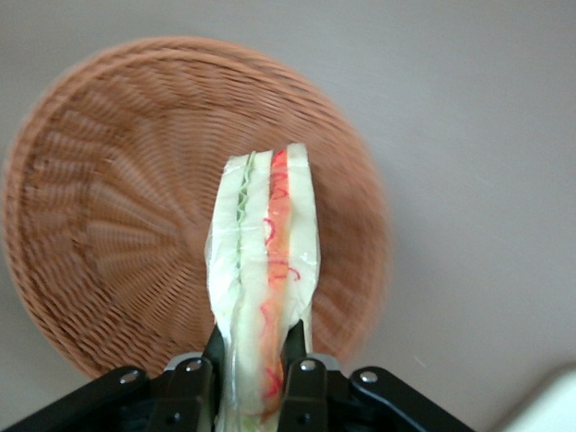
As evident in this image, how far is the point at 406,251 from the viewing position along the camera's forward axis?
30.6 cm

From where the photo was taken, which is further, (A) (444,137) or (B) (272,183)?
(A) (444,137)

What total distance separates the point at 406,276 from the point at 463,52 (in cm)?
18.3

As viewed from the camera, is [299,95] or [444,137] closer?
[299,95]

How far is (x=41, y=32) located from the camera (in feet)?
0.962

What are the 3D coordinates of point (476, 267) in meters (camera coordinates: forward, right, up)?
(0.304, 0.162, -0.044)

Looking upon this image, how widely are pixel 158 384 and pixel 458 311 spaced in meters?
0.280

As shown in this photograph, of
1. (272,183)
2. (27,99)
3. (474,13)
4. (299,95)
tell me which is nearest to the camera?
(272,183)

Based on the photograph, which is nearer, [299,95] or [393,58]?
[299,95]

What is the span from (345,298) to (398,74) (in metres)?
0.179

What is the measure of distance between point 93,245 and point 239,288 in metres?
0.233

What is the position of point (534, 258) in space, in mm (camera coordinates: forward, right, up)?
(298, 208, -36)

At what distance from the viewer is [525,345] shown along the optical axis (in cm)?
31.5

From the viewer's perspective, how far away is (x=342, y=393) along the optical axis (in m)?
0.108

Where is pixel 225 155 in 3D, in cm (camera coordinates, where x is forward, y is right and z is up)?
(29.0, -5.1, 4.9)

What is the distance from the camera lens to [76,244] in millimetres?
309

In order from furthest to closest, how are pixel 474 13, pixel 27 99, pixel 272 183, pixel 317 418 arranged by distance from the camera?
1. pixel 27 99
2. pixel 474 13
3. pixel 272 183
4. pixel 317 418

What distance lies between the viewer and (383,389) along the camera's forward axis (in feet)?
0.334

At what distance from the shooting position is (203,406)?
0.096 meters

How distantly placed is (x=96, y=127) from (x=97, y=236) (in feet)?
0.313

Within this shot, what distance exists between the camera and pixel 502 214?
0.958 feet

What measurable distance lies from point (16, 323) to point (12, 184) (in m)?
0.176

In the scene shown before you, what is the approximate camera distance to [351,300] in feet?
0.896
